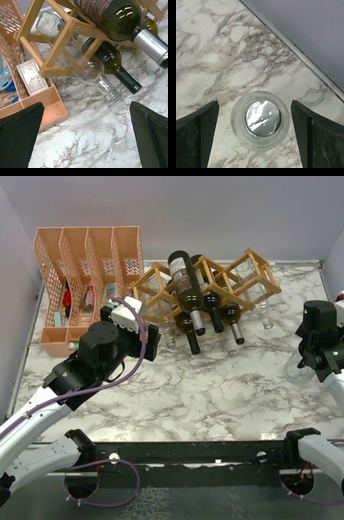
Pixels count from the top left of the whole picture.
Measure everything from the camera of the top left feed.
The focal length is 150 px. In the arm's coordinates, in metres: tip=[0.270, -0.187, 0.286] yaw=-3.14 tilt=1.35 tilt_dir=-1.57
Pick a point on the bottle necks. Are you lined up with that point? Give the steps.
Bottle necks: at (127, 80)
Where the gripper would land if lowered vertically: (89, 141)
Offset right in the picture ≈ 0.092 m
Offset up in the picture ≈ 0.127 m
Picture right, in the arm's axes = (cos(yaw), sin(yaw)) = (cos(-3.14), sin(-3.14)) = (-1.000, -0.002)
Picture up, in the arm's axes = (-sin(yaw), cos(yaw)) = (0.002, -1.000)
Move = offset right × picture right + offset up × picture up = 0.092 × (-1.000, -0.002) + 0.127 × (0.002, -1.000) = (-0.092, -0.127) m
Target = tip + move = (0.270, -0.187) + (-0.092, -0.127) = (0.178, -0.314) m
Length of the move = √((-0.092)² + (-0.127)²) = 0.157 m
Lined up (within 0.02 m)? 0.157 ≥ 0.02, so no
